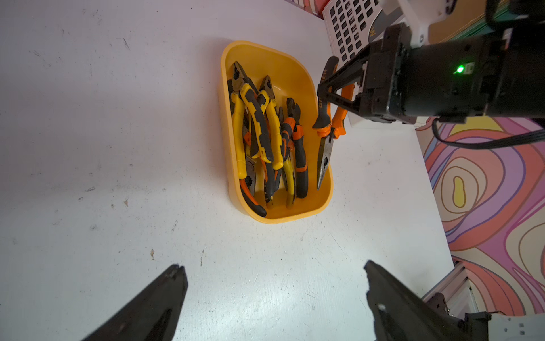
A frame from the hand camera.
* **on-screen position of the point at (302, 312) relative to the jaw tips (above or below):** Below.
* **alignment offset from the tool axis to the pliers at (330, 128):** Right by 3.2 inches, up by 0.5 inches.
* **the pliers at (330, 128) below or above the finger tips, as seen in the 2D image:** Above.
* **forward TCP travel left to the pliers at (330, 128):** 7.9 inches.
